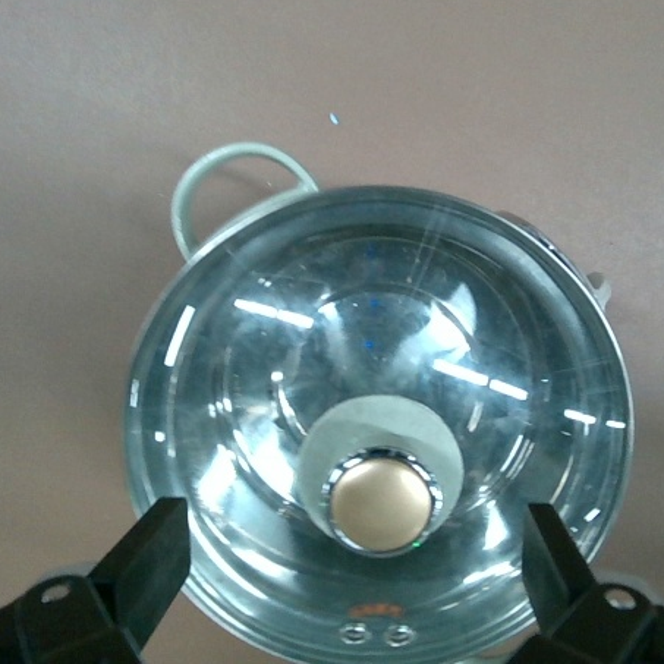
For the next grasp on the lid, shift left or shift right? Answer: left
Should the end effector go left or right so it's aligned with the pale loop handle at pixel (246, 150)? Answer: left
How far forward along the approach axis does the pale loop handle at pixel (246, 150) sit relative to the gripper's fingertips? Answer: 4.3 inches
How much further along its pointing direction must the tool tip go to reach the level of the lid? Answer: 2.3 inches
